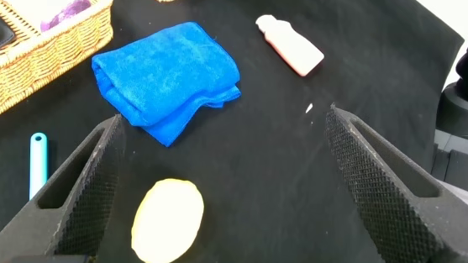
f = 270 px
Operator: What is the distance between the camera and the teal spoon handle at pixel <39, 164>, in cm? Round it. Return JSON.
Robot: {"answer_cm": 26}
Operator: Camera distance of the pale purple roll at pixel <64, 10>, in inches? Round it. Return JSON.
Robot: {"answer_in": 12}
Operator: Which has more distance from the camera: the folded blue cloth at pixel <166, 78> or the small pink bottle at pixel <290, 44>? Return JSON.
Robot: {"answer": "small pink bottle"}
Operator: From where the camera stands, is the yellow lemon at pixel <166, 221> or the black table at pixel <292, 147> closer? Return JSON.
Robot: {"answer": "yellow lemon"}
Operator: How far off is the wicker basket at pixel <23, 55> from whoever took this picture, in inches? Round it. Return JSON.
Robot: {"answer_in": 10}
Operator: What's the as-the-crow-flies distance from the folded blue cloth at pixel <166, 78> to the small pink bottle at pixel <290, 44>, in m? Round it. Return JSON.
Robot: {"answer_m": 0.21}
